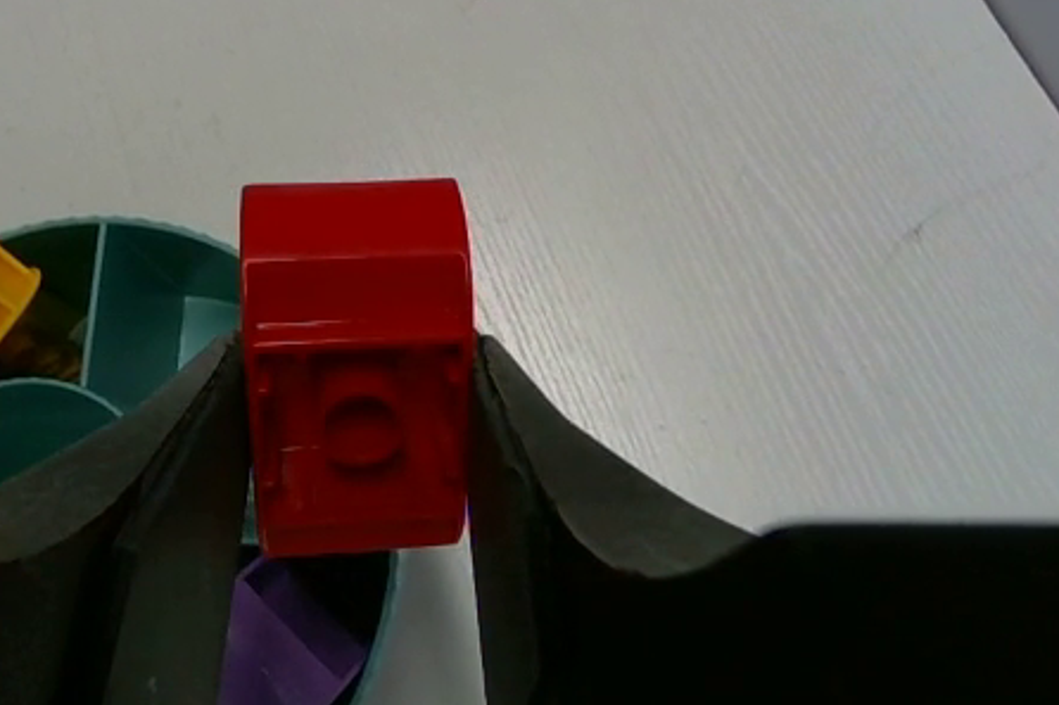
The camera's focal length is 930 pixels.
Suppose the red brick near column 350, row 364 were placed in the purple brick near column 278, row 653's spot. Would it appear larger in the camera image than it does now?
no

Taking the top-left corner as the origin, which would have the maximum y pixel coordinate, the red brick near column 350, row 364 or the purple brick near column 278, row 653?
the purple brick

